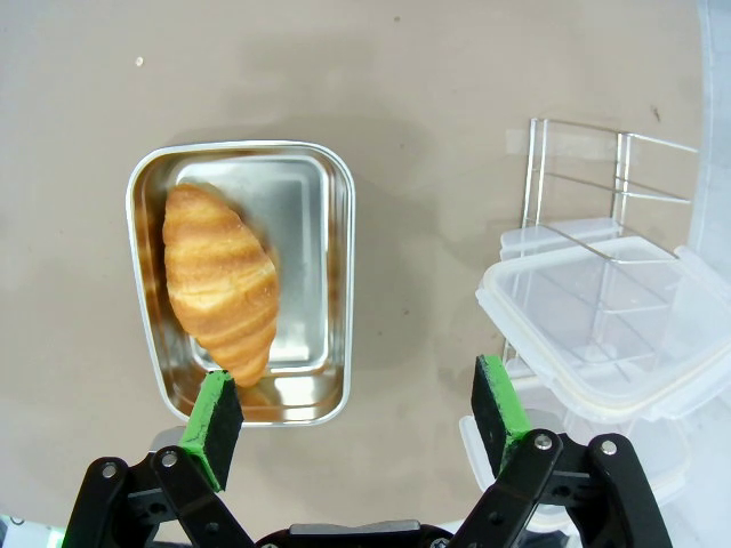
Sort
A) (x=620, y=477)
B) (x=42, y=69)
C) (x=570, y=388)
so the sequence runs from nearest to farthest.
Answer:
1. (x=620, y=477)
2. (x=570, y=388)
3. (x=42, y=69)

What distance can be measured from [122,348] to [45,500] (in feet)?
0.882

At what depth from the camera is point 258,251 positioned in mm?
246

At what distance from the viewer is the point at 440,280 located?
12.06 inches

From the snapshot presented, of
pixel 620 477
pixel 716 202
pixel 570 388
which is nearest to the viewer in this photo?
pixel 620 477

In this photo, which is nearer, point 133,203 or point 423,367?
point 133,203

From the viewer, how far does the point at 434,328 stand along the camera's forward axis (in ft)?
1.042

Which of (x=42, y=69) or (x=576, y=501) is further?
(x=42, y=69)

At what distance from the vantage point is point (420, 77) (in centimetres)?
25.8

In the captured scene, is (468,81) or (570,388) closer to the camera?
(570,388)

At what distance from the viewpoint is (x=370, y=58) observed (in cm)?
24.9

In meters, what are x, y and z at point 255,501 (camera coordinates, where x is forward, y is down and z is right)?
(0.350, 0.211, -0.110)

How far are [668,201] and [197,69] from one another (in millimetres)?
419

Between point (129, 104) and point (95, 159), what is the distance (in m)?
0.046

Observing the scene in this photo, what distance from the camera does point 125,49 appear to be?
218 mm

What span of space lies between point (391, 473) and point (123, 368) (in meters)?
0.253

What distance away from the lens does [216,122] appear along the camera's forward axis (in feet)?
0.807

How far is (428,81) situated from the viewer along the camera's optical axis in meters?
0.260

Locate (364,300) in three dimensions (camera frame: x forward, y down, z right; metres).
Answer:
(0.301, 0.014, -0.004)

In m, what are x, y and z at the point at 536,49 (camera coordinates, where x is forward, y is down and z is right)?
(0.263, -0.176, 0.126)

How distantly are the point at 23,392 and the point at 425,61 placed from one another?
441 millimetres

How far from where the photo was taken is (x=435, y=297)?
310 millimetres

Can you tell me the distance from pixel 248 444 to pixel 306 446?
50 millimetres
